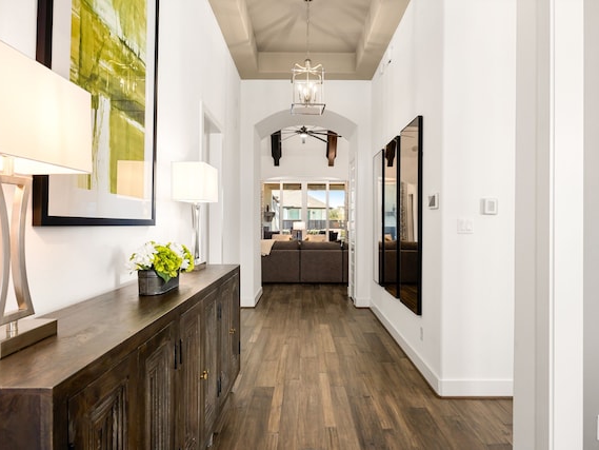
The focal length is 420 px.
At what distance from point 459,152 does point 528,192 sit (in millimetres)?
1212

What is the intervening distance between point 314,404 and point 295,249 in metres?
5.16

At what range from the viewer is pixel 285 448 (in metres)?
2.24

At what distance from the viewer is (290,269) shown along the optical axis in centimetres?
794

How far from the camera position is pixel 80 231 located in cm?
171

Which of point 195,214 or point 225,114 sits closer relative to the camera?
point 195,214

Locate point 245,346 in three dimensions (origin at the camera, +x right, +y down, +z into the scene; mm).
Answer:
(-527, 1189, 4098)

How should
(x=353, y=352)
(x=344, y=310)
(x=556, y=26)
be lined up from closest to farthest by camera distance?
1. (x=556, y=26)
2. (x=353, y=352)
3. (x=344, y=310)

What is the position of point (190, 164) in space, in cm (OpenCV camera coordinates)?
(-71, -39, 273)

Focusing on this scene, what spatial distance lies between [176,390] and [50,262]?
0.65 meters

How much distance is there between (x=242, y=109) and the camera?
19.5 ft

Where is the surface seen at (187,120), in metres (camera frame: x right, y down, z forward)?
(-0.86, -0.81, 3.23)

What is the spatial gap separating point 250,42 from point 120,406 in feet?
14.7

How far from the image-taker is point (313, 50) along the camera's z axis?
18.8 ft

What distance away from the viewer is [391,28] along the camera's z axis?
4389 millimetres

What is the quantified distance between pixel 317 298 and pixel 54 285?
525 cm

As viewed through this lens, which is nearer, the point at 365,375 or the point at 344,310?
the point at 365,375

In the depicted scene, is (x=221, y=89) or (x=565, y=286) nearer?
(x=565, y=286)

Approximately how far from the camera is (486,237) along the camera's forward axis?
2950mm

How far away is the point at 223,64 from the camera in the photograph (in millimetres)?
4645

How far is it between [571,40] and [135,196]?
2.11 metres

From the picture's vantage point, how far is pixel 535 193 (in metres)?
1.76

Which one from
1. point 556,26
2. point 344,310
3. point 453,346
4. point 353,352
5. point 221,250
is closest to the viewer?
point 556,26
